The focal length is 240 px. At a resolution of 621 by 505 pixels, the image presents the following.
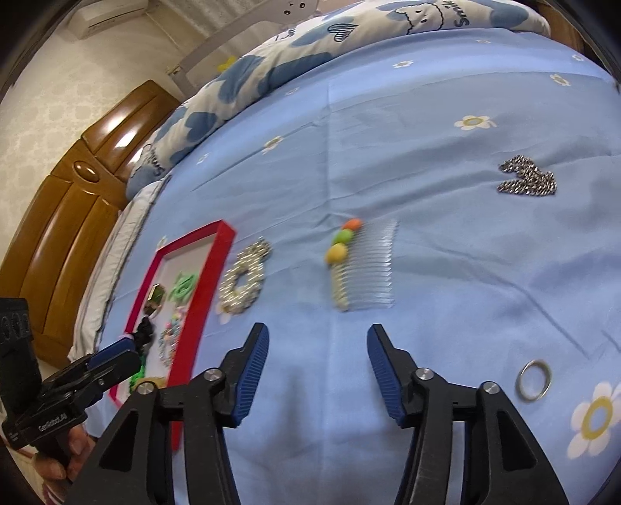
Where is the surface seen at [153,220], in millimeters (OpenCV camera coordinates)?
(-489, -140, 593)

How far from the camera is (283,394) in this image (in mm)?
159

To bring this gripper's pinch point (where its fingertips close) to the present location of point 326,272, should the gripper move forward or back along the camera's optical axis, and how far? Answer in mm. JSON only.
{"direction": "forward", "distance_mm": 70}

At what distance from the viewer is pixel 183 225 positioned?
16.83 inches

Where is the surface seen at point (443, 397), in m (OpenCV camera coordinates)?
(0.042, 0.043, 0.063)

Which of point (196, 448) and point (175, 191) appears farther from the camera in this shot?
point (175, 191)

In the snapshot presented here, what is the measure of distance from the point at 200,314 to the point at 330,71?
2.217 feet

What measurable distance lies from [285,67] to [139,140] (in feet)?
3.410

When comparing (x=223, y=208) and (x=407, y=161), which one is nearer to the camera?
(x=407, y=161)

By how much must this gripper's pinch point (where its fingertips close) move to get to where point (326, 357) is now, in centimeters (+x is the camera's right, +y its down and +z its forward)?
(0.6, 2.7, 3.1)

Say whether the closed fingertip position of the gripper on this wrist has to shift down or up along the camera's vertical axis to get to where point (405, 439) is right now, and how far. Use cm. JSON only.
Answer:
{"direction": "down", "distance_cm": 6.4}

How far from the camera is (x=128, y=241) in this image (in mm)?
606

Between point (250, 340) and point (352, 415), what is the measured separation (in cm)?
8.3

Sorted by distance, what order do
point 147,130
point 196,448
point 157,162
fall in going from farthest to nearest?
1. point 147,130
2. point 157,162
3. point 196,448

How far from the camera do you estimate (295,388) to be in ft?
0.515

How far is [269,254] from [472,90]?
368mm

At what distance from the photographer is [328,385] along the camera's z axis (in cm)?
14.7

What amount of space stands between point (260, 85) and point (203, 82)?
1084mm

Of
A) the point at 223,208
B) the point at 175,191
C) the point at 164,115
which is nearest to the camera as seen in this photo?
the point at 223,208

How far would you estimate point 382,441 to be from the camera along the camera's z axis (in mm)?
111

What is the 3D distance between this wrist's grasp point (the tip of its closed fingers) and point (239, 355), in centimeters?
5.0

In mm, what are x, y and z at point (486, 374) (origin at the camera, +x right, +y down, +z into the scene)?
(98, 62, 101)

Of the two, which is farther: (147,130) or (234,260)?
(147,130)

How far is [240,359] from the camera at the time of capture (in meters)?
0.089

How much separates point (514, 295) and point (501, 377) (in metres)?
0.052

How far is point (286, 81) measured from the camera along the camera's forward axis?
1.997 ft

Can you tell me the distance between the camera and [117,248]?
0.579m
